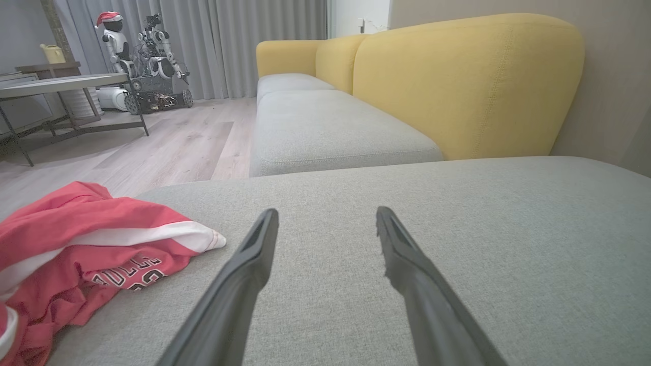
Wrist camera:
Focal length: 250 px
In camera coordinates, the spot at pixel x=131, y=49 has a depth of 287 centimeters.
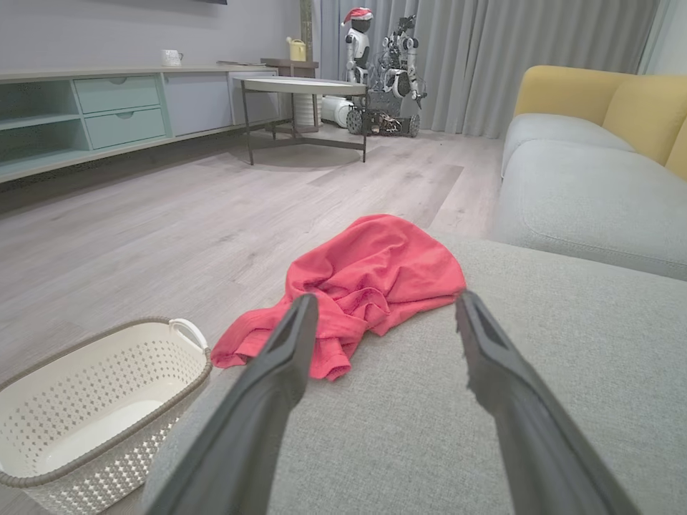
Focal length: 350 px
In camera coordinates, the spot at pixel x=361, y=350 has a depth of 31 centimeters.
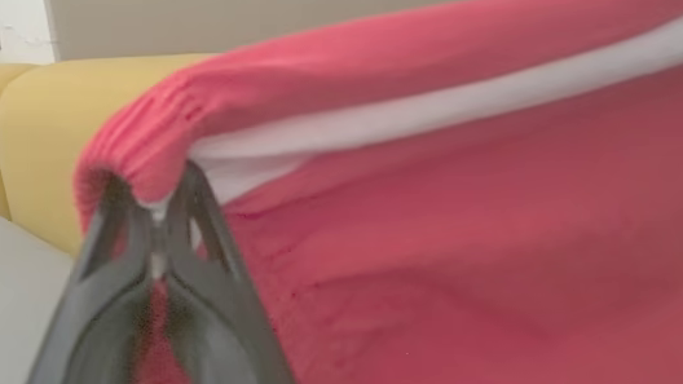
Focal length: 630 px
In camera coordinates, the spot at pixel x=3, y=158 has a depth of 141 centimeters.
